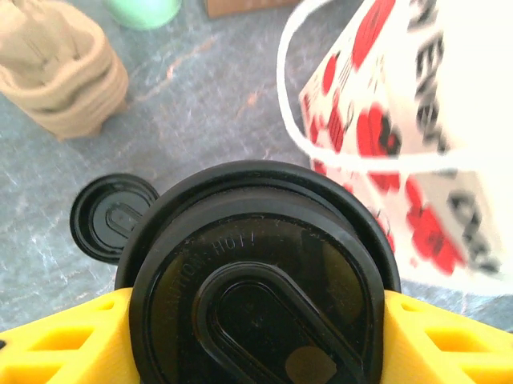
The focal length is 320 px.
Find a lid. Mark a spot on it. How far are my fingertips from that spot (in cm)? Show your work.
Where the fingertips would meet: pixel (256, 309), depth ≈ 9.4 cm
Lid: pixel (109, 207), depth ≈ 32.6 cm
Forward = object depth − fingertip depth = 32.6 − 9.4 = 23.2 cm
Right of the fingertips ≈ -15.0 cm
Down from the fingertips ≈ -1.9 cm
Distance = √(forward² + right² + down²) = √(23.2² + (-15.0)² + (-1.9)²) = 27.7 cm
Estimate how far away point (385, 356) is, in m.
0.08
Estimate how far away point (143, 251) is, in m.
0.10
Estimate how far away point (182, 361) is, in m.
0.08
